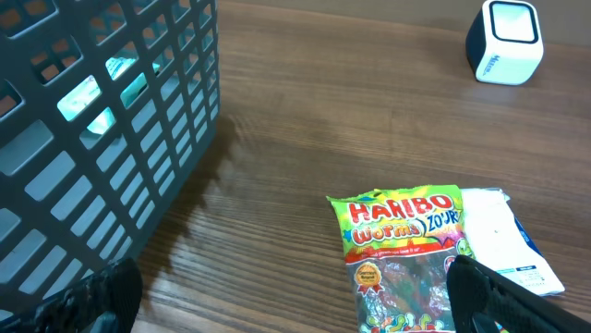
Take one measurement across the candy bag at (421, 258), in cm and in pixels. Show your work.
Real size ≈ 11.4 cm
Opposite edges: (348, 270), (470, 251)
Size in the image = √((470 − 348)² + (270 − 251)²) = 123 px
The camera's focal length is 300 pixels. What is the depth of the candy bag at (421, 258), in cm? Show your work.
Distance = focal length × real size / size in the image = 300 × 11.4 / 123 = 27.8 cm
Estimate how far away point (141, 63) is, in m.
0.193
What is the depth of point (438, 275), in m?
0.270
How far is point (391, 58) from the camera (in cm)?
53.7
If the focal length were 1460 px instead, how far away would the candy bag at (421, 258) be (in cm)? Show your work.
Distance = focal length × real size / size in the image = 1460 × 11.4 / 123 = 135.3 cm
